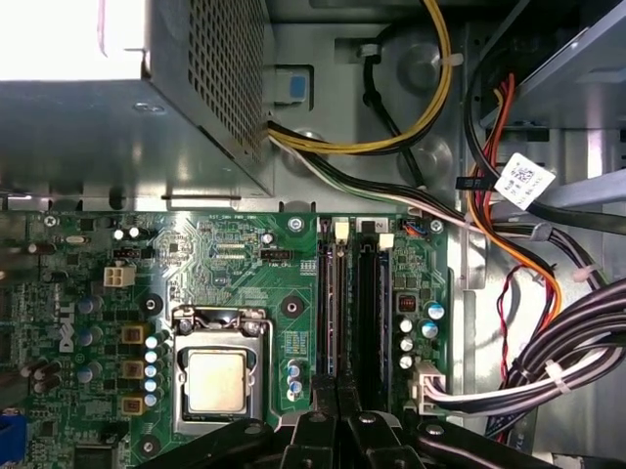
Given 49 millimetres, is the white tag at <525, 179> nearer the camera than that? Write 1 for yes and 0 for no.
0
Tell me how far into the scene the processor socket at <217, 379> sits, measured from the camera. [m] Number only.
0.196
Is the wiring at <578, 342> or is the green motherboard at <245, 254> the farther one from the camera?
green motherboard
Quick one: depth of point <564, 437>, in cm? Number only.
20.8
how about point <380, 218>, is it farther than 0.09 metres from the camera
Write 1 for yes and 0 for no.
1
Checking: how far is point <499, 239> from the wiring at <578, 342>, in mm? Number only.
56
